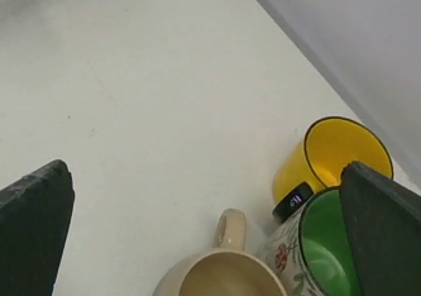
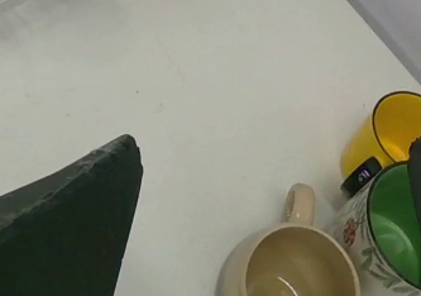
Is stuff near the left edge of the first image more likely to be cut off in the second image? No.
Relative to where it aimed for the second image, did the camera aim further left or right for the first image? Right.
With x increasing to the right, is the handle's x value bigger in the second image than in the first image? Yes.
